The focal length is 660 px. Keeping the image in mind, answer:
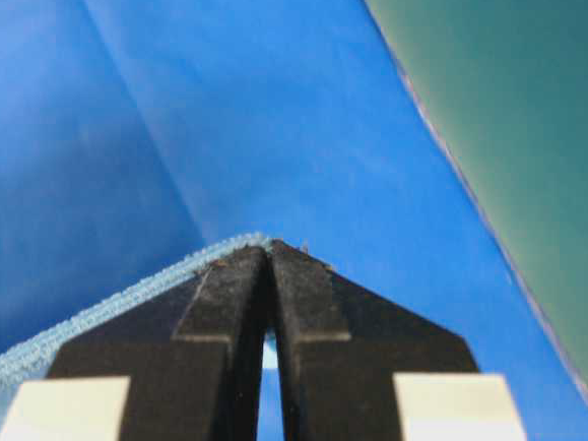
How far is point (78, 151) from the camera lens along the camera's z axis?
331mm

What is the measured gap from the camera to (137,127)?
341mm

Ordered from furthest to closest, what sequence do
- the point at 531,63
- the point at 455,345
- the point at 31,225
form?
the point at 531,63 → the point at 31,225 → the point at 455,345

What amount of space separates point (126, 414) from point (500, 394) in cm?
4.1

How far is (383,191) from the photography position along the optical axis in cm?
36.3

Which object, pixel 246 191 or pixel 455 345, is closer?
pixel 455 345

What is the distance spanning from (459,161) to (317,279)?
28.3 centimetres

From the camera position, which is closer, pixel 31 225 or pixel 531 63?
pixel 31 225

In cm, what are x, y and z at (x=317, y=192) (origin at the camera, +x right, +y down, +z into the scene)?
(1.2, -1.5, 35.3)

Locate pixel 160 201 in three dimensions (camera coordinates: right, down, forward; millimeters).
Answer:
(-67, -9, 332)

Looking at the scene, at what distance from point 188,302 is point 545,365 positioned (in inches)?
11.94

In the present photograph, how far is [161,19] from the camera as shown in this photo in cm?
36.2

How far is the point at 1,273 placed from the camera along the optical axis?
0.305m

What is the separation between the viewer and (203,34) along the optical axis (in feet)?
1.198

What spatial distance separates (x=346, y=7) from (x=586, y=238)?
19.4 centimetres

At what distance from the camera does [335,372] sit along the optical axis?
0.078 meters

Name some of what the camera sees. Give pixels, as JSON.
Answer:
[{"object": "hem", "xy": [110, 309]}]

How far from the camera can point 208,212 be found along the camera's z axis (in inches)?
13.23
